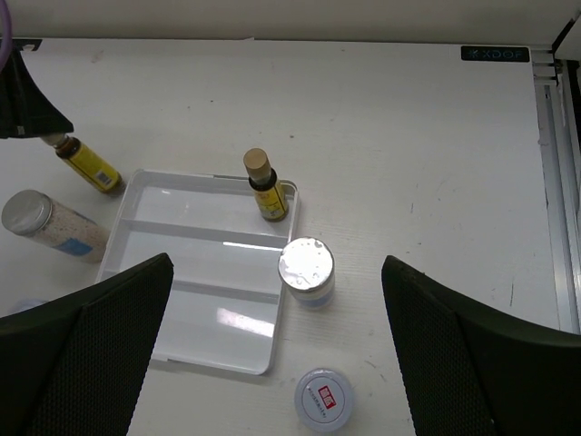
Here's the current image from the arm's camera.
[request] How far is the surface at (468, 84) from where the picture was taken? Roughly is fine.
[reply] About 24in.
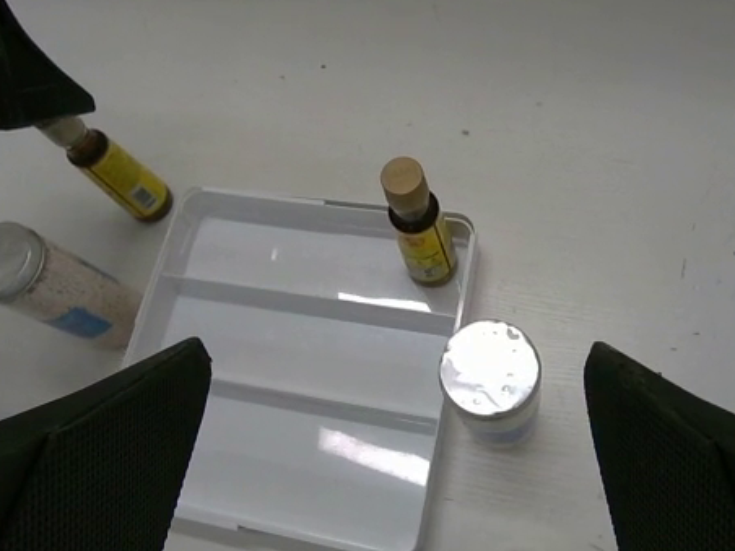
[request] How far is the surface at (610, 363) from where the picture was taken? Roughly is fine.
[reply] About 5in.
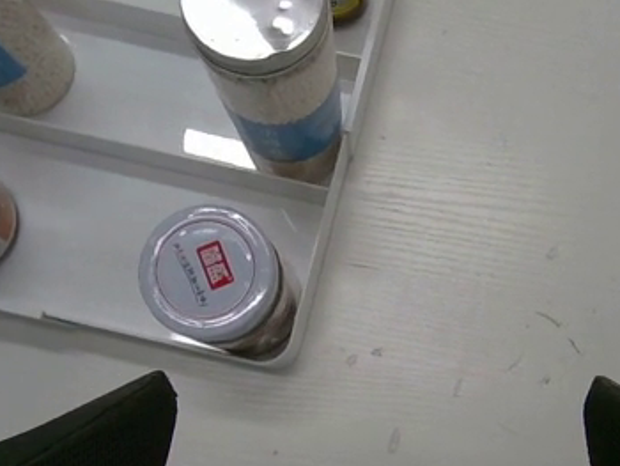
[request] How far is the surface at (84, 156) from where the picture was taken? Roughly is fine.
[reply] About 18in.
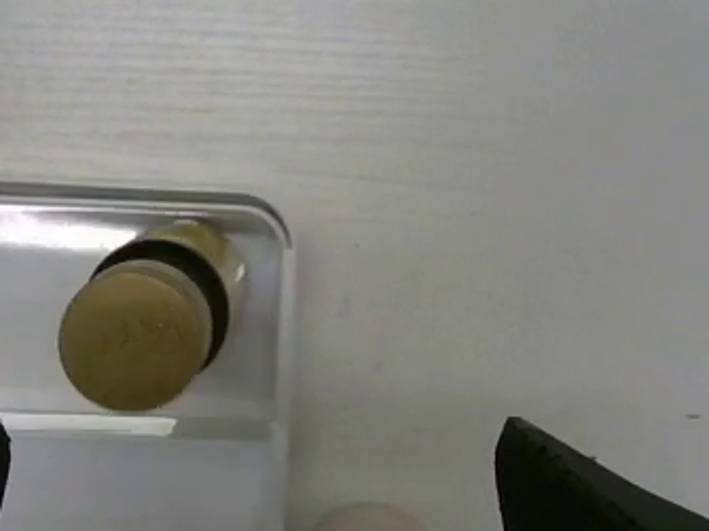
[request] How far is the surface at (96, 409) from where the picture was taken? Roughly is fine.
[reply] About 12in.
